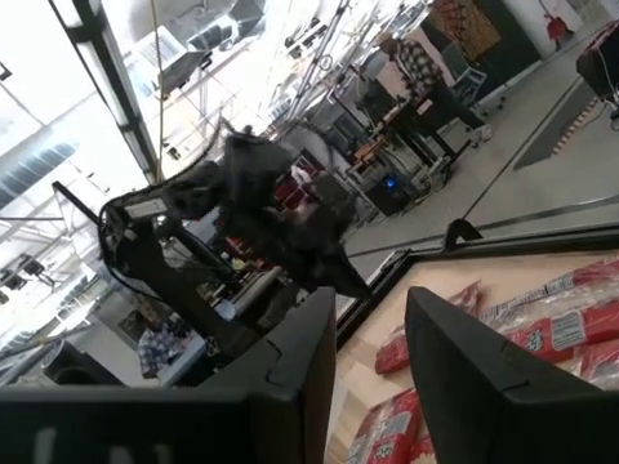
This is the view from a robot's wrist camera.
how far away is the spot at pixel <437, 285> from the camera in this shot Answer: 63.2 centimeters
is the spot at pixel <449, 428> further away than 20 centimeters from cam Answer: No
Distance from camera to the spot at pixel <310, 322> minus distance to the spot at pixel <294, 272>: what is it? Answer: -44.8 centimeters
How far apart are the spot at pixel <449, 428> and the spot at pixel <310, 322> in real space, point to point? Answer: 3.2 centimeters
